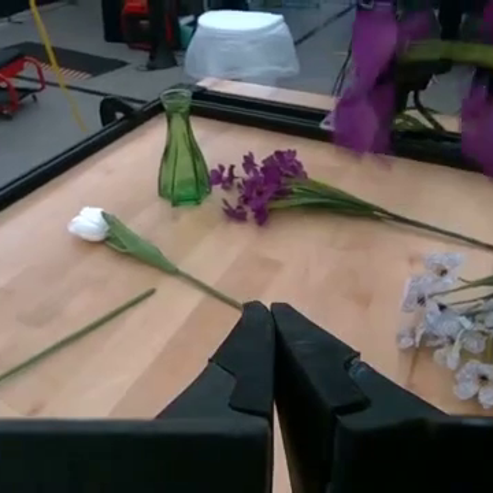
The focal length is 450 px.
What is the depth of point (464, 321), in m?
0.33
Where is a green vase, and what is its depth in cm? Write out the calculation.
Pixel: (185, 186)
Opposite edges: (184, 89), (184, 204)
Span in pixels = 204 - 89 = 115 px
True span ≈ 13.3 cm
Depth = focal length × true span / span in pixels = 450 × 13.3 / 115 = 52.0 cm
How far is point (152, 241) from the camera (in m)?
0.49
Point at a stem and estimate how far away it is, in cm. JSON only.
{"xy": [185, 275], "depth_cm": 44.6}
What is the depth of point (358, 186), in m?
0.57
